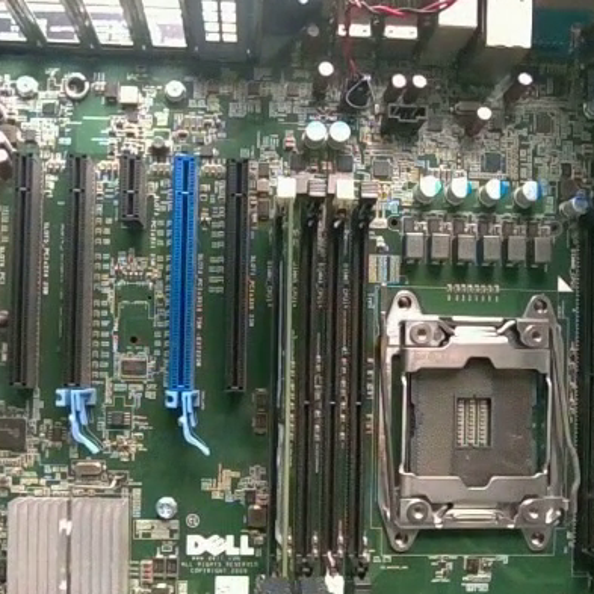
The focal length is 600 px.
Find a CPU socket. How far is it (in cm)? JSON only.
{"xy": [472, 410], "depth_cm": 24.0}
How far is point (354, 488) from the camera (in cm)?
23.7
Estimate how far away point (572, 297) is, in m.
0.24
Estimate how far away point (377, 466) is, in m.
0.24
